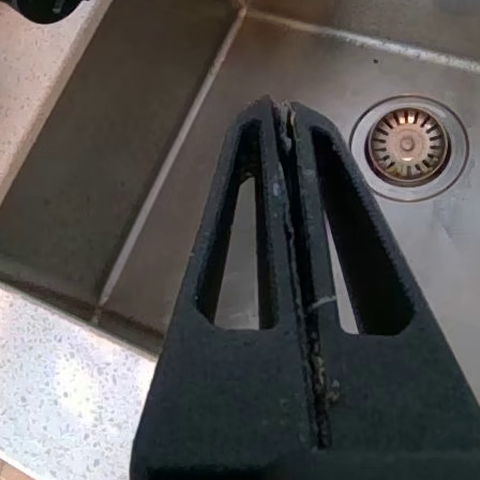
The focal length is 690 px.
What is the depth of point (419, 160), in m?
0.670
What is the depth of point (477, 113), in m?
0.671
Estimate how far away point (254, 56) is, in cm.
76.1
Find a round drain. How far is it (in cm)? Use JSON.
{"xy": [407, 135], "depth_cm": 68.2}
